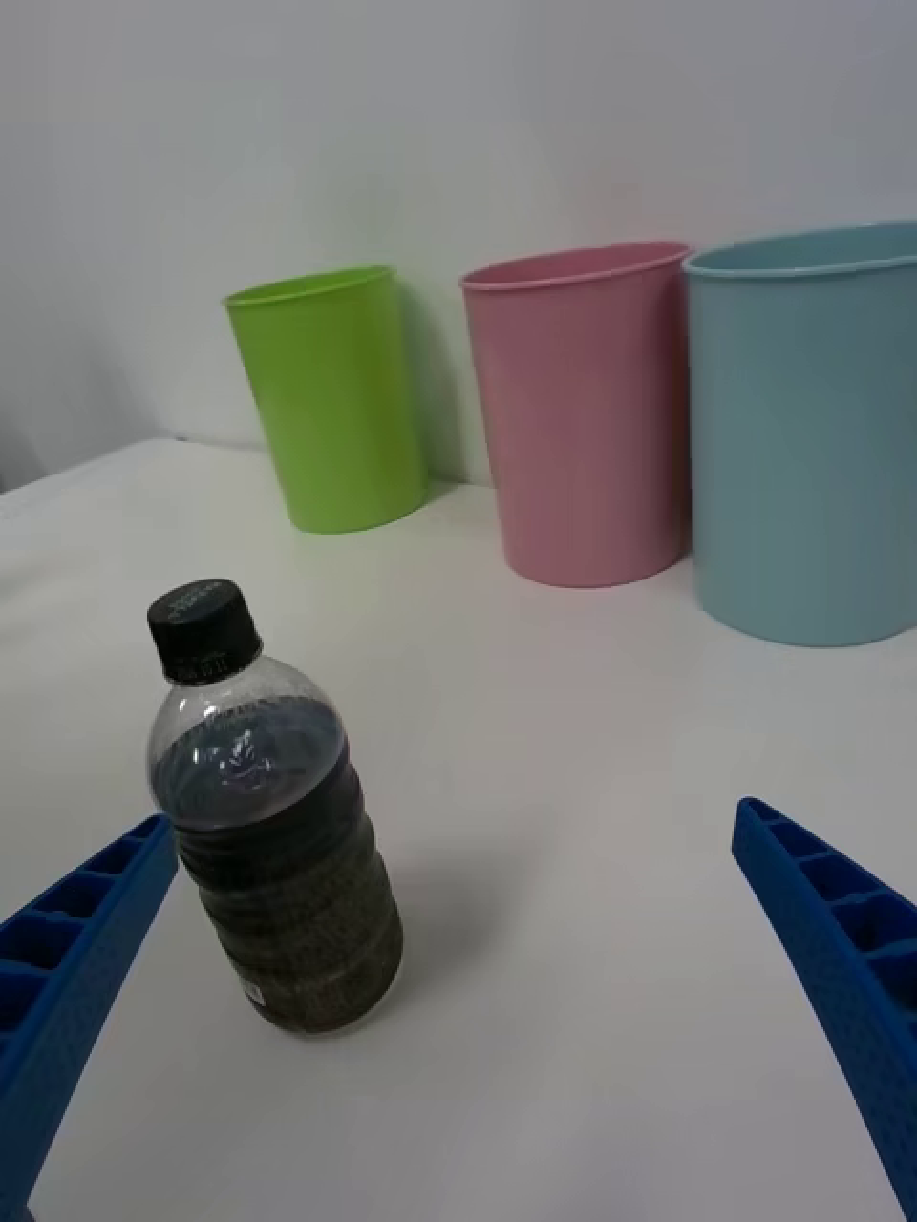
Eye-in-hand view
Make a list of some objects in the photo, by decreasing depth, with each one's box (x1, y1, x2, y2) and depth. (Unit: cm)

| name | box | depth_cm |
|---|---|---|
| green trash bin | [225, 265, 426, 533] | 64.9 |
| pink trash bin | [462, 242, 690, 586] | 48.1 |
| blue trash bin | [684, 221, 917, 645] | 38.2 |
| dark plastic bottle | [147, 579, 403, 1033] | 23.7 |

